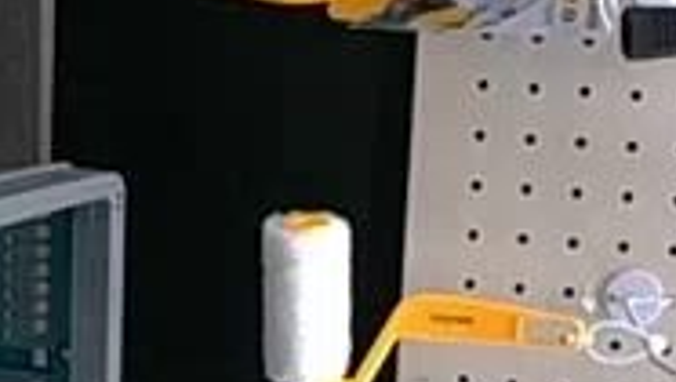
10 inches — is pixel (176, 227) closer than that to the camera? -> no
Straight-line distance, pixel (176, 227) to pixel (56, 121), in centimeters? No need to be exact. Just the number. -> 11
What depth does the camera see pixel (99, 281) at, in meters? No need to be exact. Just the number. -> 0.38
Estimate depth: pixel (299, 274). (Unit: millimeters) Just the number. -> 383
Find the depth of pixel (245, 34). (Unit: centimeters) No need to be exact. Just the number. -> 50
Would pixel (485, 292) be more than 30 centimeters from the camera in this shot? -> yes
